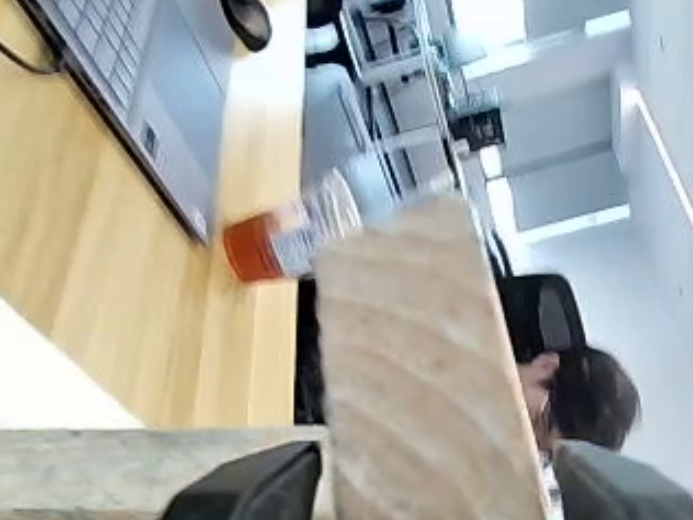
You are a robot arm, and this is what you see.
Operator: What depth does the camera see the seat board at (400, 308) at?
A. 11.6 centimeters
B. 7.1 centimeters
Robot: A.
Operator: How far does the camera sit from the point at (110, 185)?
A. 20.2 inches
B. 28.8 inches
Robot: A.
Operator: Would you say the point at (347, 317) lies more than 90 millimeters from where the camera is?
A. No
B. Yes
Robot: B.
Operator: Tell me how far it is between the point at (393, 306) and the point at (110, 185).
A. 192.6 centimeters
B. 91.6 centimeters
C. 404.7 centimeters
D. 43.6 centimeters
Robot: D.
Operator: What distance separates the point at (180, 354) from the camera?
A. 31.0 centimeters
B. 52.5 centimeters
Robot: B.
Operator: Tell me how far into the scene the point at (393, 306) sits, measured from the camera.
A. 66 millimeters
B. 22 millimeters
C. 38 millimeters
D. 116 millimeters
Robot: D.
